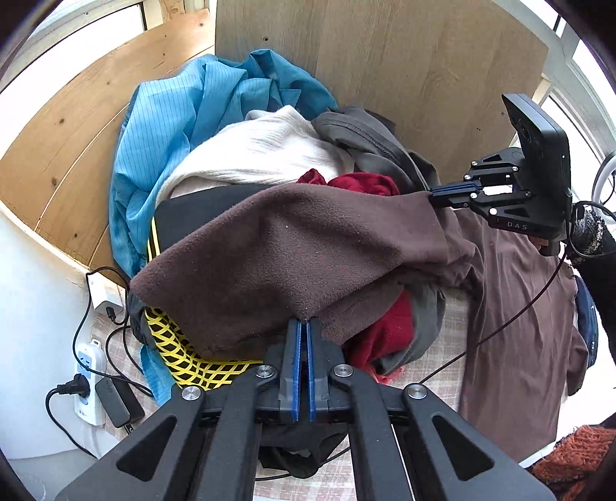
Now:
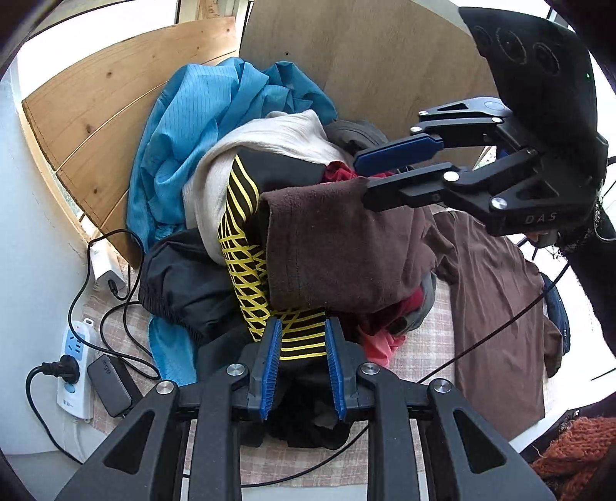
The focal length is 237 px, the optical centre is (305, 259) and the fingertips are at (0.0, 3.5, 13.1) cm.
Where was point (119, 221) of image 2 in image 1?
[105, 255]
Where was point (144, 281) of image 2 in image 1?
[130, 312]
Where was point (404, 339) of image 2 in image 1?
[401, 370]
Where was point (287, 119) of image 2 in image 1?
[255, 126]
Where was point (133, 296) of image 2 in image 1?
[128, 321]
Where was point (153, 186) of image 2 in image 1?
[126, 221]
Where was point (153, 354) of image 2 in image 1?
[146, 377]
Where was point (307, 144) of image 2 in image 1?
[279, 153]
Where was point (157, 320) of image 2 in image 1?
[147, 347]
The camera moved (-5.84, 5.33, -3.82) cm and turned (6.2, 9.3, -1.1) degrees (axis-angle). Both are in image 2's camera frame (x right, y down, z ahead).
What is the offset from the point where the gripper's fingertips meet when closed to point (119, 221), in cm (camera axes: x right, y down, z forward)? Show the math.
In image 1: (105, 255)
Lens distortion: too large to triangulate
Estimated depth ≈ 20.4 cm
Right of the camera ≈ -21.1 cm
Down from the camera ≈ -4.3 cm
From the fingertips = (right, down, depth) - fingertips = (-21.1, -4.3, 20.4) - (0.0, 3.5, 13.1) = (-21.1, -7.8, 7.3) cm
Would closing now pinch that exact spot? no
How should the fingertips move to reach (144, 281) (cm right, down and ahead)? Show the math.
In image 1: (130, 312)
Lens distortion: too large to triangulate
Estimated depth ≈ 19.7 cm
Right of the camera ≈ -16.1 cm
Down from the camera ≈ 2.1 cm
From the fingertips = (right, down, depth) - fingertips = (-16.1, 2.1, 19.7) - (0.0, 3.5, 13.1) = (-16.1, -1.4, 6.6) cm
Would closing now pinch that exact spot? no
